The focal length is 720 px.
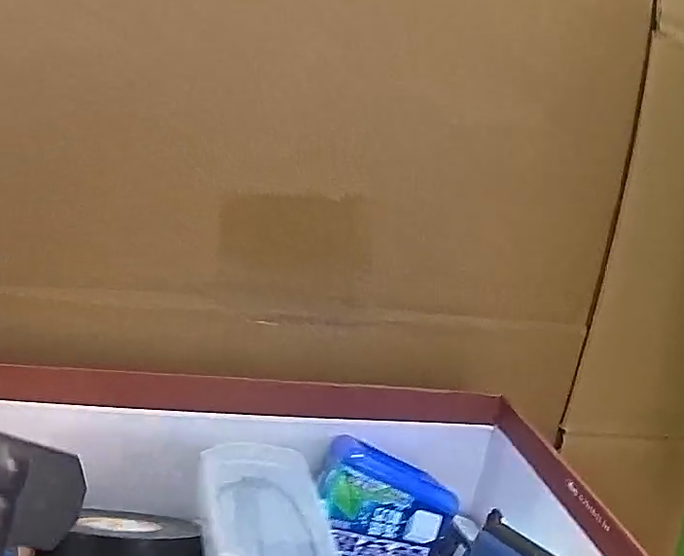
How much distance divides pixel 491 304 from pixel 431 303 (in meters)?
0.026

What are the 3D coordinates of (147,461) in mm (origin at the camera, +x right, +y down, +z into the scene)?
(-76, 71, 271)

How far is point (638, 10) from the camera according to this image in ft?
0.882

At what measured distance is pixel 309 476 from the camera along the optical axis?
28.4 centimetres

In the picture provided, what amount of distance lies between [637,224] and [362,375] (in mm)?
134

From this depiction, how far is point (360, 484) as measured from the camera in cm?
27.3

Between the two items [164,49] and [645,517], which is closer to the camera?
[164,49]

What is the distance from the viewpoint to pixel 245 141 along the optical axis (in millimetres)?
253

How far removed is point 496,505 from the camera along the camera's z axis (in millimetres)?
286

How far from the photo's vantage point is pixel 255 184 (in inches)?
10.15

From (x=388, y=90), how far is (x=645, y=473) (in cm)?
22.1

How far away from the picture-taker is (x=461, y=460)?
0.302 meters

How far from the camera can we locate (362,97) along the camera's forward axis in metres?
0.257

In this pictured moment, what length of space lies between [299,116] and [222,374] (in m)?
0.102

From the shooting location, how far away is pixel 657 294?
0.304m

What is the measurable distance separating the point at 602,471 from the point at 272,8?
0.250 m

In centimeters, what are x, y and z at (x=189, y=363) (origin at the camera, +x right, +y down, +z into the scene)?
(-5.8, 3.2, 27.2)

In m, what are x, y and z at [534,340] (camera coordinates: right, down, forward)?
(0.082, 0.025, 0.301)

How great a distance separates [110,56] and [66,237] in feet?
0.218
